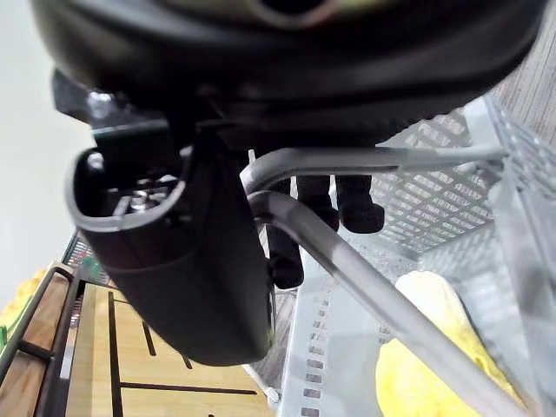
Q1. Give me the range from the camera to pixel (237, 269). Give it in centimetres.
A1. 7 cm

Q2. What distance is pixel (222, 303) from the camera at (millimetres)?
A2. 66 mm

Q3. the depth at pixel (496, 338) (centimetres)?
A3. 23 cm

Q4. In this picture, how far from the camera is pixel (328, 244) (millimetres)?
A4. 92 mm

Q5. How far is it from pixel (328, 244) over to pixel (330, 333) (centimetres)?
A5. 25 cm

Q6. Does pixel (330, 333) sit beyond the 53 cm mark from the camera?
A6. no

